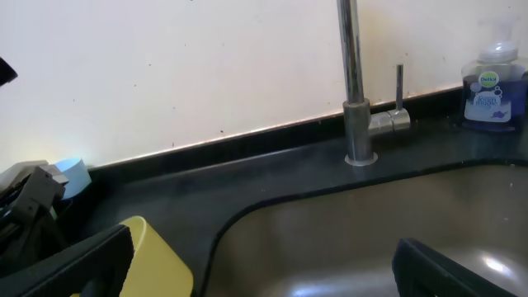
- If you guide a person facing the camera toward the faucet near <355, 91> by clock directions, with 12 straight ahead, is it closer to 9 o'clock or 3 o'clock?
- 9 o'clock
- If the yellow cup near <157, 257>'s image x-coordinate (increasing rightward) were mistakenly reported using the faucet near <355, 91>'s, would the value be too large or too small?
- Too large
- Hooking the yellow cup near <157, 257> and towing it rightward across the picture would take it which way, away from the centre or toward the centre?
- Toward the centre
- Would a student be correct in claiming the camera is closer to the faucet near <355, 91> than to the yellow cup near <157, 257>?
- No
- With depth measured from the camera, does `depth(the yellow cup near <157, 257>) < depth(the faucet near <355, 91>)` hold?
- Yes
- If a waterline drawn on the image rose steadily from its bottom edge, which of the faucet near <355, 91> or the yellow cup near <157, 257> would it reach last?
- The faucet
